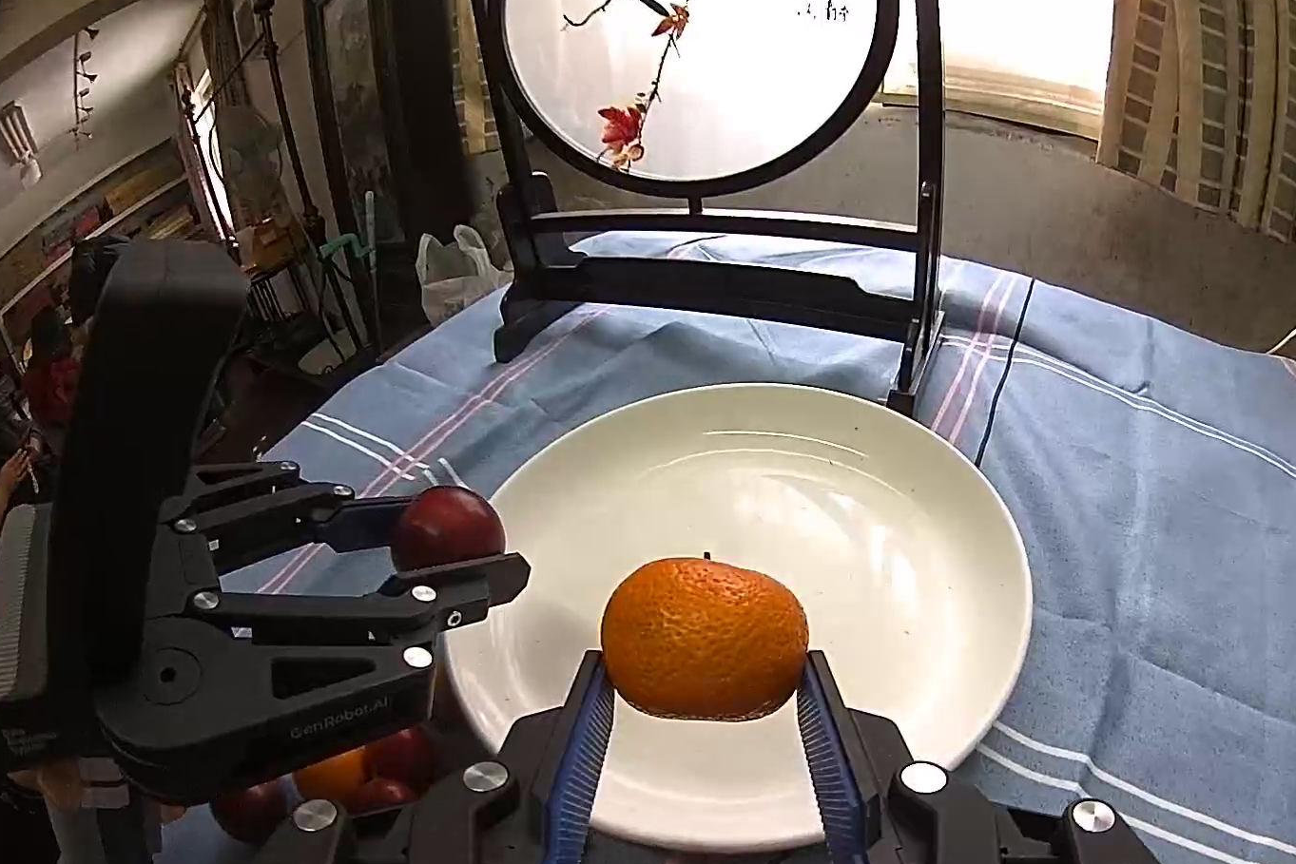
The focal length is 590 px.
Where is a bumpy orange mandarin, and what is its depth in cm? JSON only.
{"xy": [704, 638], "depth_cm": 10.1}
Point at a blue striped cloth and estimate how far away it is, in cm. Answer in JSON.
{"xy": [1179, 538], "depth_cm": 25.6}
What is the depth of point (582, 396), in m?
0.40
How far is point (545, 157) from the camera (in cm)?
119.7
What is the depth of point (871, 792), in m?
0.07
